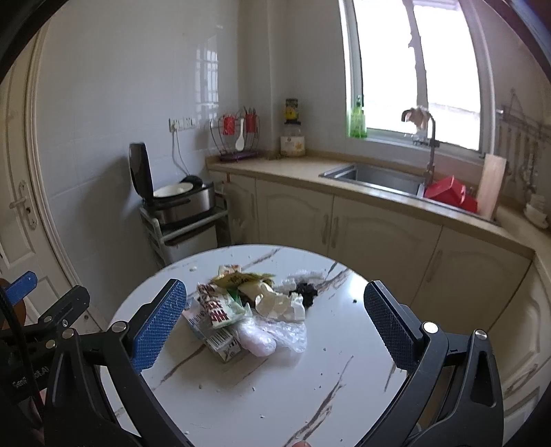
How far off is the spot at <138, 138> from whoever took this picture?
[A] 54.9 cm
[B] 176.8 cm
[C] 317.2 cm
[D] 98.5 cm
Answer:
D
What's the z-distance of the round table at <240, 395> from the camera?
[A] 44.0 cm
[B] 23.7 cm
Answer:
B
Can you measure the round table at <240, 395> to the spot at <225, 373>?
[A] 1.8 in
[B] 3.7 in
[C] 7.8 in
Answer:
A
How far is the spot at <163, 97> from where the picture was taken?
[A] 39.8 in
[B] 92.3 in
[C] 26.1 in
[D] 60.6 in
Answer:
A
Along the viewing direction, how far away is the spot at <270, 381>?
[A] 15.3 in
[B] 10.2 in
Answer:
B
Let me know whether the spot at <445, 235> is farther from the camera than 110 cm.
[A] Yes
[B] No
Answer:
B
